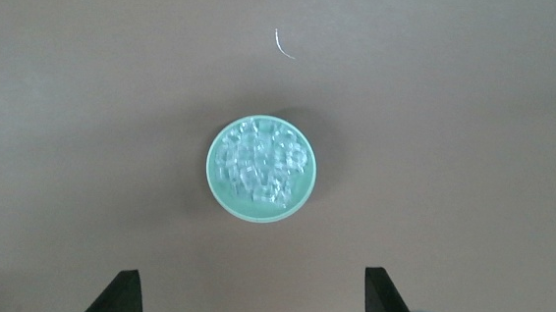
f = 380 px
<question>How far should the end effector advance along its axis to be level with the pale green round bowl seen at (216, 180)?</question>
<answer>314 millimetres.</answer>
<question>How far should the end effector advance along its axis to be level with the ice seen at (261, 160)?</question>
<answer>317 millimetres.</answer>
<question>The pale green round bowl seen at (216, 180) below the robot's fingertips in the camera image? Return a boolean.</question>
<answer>False.</answer>
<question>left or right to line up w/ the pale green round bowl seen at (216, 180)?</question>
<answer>Left.</answer>
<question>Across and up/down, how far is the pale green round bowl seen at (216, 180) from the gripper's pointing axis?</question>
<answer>64 millimetres left; 31 millimetres down.</answer>
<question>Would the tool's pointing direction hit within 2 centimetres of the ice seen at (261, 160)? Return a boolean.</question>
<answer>True</answer>
